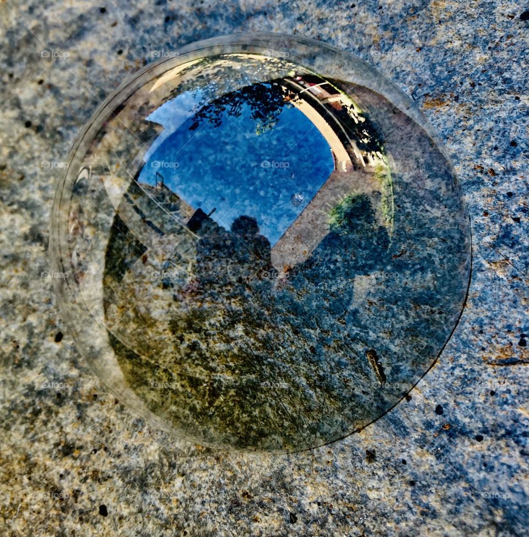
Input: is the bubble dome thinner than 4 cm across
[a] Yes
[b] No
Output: [b] No
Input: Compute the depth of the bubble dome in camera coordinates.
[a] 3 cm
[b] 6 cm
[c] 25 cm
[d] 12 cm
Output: [d] 12 cm
